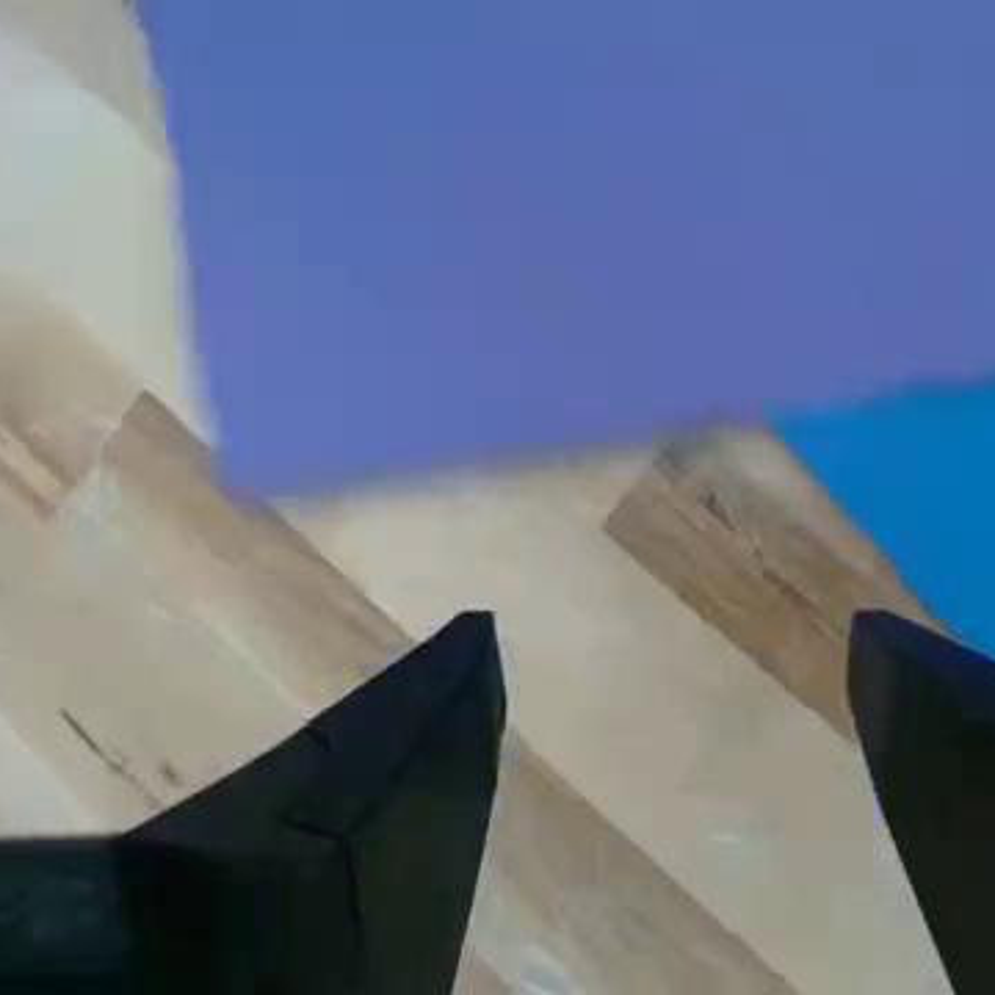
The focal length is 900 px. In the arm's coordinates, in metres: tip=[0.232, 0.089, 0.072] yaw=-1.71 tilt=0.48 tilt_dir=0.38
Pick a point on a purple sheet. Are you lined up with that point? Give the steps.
Purple sheet: at (581, 222)
Where the gripper would land: (756, 608)
Error right in the picture ≈ -0.037 m
Error up in the picture ≈ 0.084 m
Picture right, in the arm's axes = (cos(yaw), sin(yaw)) = (cos(-1.71), sin(-1.71)) = (-0.139, -0.990)
Picture up, in the arm's axes = (-sin(yaw), cos(yaw)) = (0.990, -0.139)
Move = error right × picture right + error up × picture up = -0.037 × (-0.139, -0.990) + 0.084 × (0.990, -0.139) = (0.088, 0.025) m
New position = tip + move = (0.232, 0.089) + (0.088, 0.025) = (0.320, 0.114) m
Distance to move = √(0.088² + 0.025²) = 0.091 m
Lined up (within 0.02 m)? 0.091 ≥ 0.02, so no
